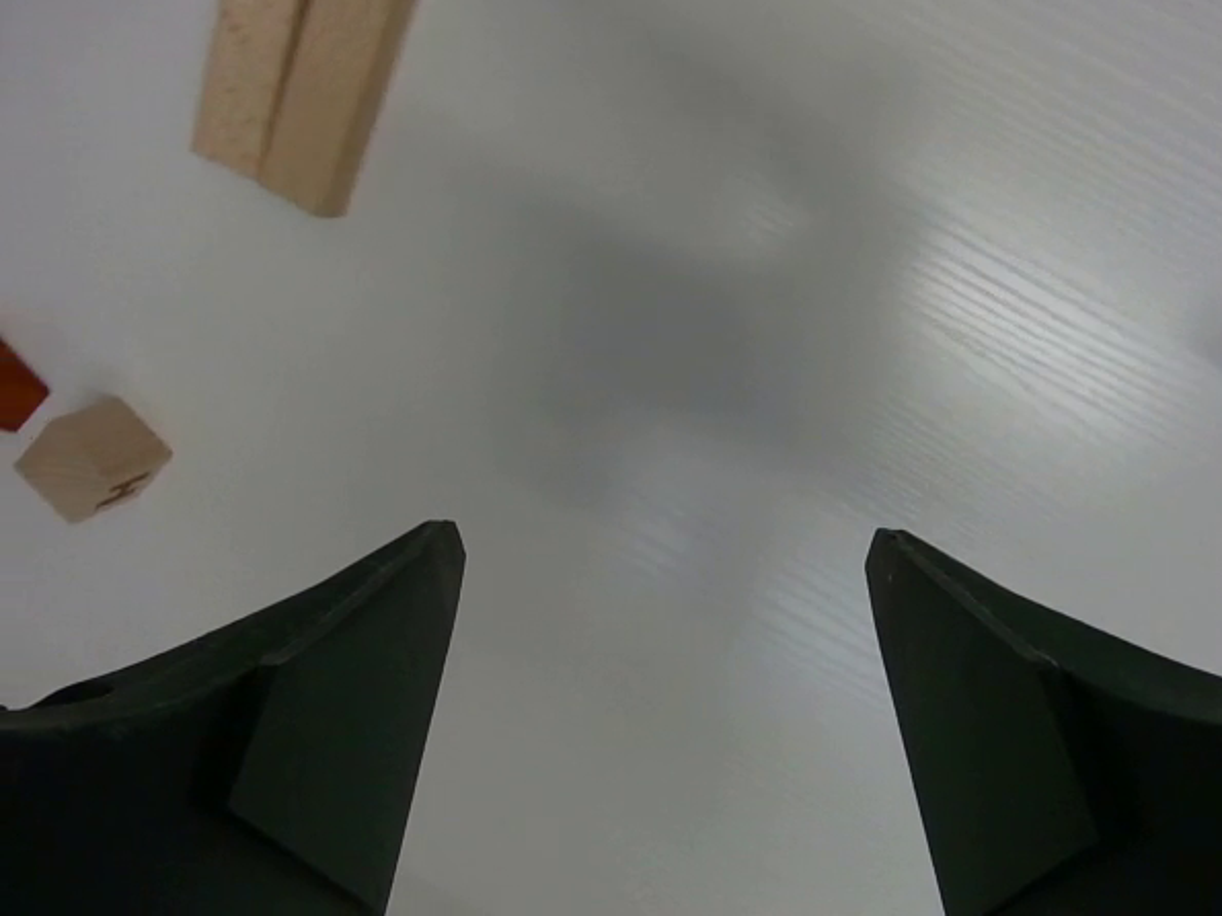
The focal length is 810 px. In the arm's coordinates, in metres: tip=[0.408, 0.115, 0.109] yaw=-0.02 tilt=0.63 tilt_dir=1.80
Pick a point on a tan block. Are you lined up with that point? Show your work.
Tan block: pixel (93, 459)
Where the gripper would land, going straight down: (727, 410)
Error right in the picture ~ -0.222 m
Error up in the picture ~ -0.019 m
Picture right, in the arm's axes = (cos(yaw), sin(yaw)) = (cos(-0.02), sin(-0.02)) = (1.000, -0.020)
Picture up, in the arm's axes = (-sin(yaw), cos(yaw)) = (0.020, 1.000)
Move = error right * picture right + error up * picture up = -0.222 * (1.000, -0.020) + (-0.019) * (0.020, 1.000) = (-0.222, -0.015) m
Goal = tip + move = (0.408, 0.115) + (-0.222, -0.015) = (0.186, 0.100) m
Length of the move = sqrt((-0.222)**2 + (-0.015)**2) = 0.223 m
Lined up (within 0.02 m)? 0.223 >= 0.02, so no
